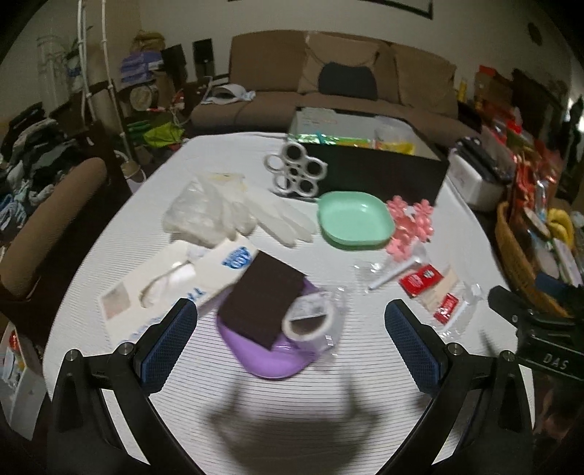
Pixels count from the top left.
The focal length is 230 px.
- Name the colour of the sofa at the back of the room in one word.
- Brown
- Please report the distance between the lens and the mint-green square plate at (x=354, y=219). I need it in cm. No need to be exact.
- about 39 cm
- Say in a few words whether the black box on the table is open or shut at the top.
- Open at the top
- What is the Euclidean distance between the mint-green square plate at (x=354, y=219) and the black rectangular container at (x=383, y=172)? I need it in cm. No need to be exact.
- about 10 cm
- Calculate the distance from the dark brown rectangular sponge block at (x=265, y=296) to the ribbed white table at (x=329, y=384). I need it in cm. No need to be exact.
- about 12 cm
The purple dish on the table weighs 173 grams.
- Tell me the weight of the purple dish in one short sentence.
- The purple dish weighs 173 grams.
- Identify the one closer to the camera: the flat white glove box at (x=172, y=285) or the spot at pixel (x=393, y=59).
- the flat white glove box at (x=172, y=285)
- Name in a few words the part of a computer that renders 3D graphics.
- The graphics processing unit (GPU)
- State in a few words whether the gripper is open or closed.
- It is open.
